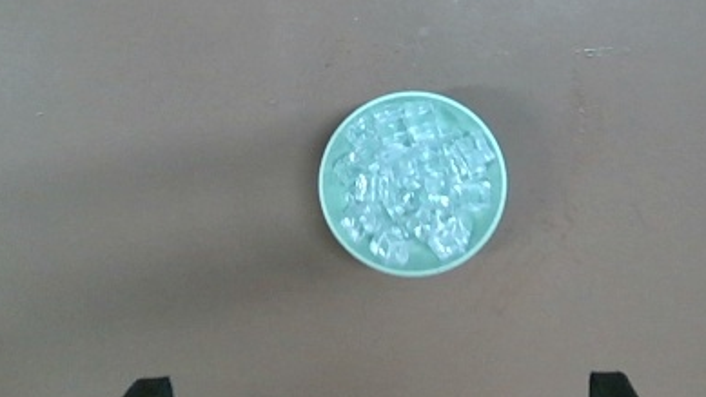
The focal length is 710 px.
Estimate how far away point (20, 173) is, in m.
0.551
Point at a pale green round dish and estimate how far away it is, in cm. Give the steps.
Location: (421, 263)
Edges: (318, 183), (507, 183)
Apparent span = 507 − 318 = 189 px
True span ≈ 13.6 cm
Distance from the camera = focal length × true span ÷ apparent span = 710 × 13.6 ÷ 189 = 51.1 cm
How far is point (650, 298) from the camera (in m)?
0.570
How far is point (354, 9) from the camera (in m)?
0.538
